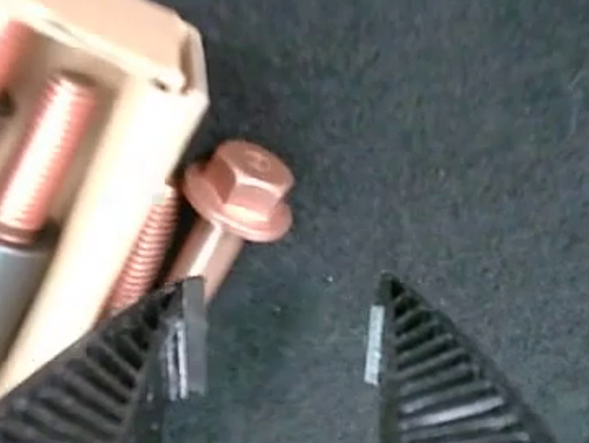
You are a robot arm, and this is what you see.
The distance from the camera to the spot at x=332, y=381 is 22.5 centimeters.
The spot at x=504, y=440 sits 9.0 centimeters from the camera.
Comparing how far the spot at x=377, y=136 and the spot at x=485, y=404 are from the camera, the nearer is the spot at x=485, y=404.
Looking through the camera, the spot at x=434, y=362 is about 10.5 centimeters away.
The spot at x=132, y=420 has a depth from the camera of 9.3 centimeters.
The spot at x=100, y=438 has a depth from the camera of 8.7 centimeters.
